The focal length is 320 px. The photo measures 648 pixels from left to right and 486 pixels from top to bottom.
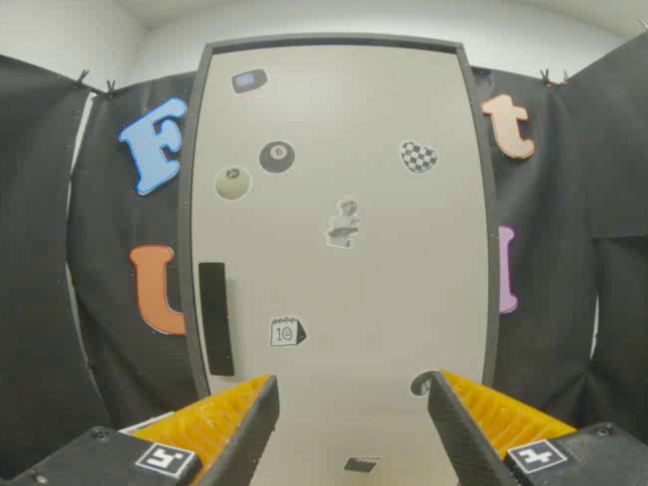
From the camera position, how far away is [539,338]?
926 millimetres

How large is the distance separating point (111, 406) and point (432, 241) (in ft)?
4.434

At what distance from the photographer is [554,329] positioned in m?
0.880

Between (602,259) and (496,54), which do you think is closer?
(602,259)

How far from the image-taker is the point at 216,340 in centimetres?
36.1

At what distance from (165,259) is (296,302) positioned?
29.96 inches

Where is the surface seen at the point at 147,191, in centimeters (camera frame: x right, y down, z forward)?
(-61.9, -21.2, 101.1)

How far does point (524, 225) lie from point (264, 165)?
3.240ft

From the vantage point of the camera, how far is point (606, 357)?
606 mm

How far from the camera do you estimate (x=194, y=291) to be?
1.255 ft

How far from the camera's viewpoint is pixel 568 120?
0.751 metres

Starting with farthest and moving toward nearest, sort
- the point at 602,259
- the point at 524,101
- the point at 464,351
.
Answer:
the point at 524,101, the point at 602,259, the point at 464,351

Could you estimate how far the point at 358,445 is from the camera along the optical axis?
0.404m

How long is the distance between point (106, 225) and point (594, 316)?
5.536 feet

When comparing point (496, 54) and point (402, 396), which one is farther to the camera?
point (496, 54)

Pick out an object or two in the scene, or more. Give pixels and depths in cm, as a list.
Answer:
- long black vertical handle [215, 318]: 36.2 cm

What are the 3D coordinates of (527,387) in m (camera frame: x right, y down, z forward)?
(0.756, 0.612, 0.926)

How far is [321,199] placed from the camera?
390 millimetres
